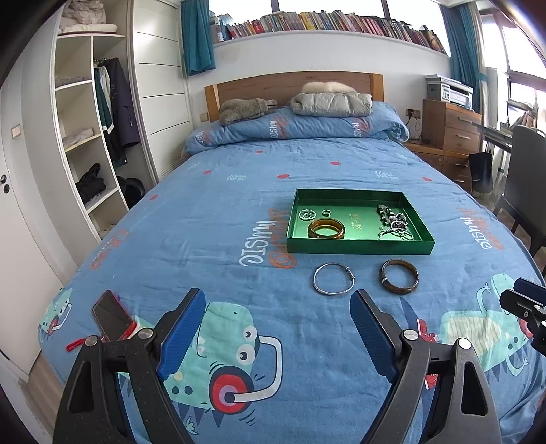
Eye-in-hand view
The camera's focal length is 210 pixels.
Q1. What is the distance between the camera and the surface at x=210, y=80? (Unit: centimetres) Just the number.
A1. 149.0

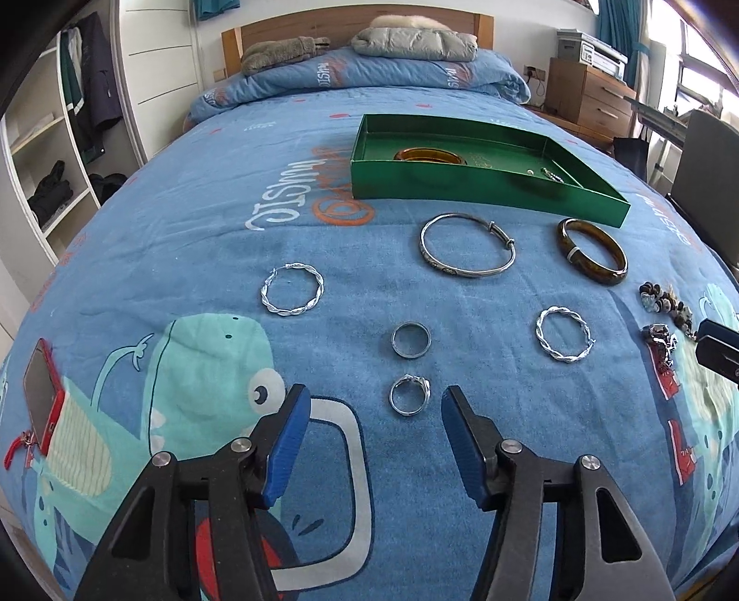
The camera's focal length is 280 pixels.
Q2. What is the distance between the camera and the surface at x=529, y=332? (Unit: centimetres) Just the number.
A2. 14.7

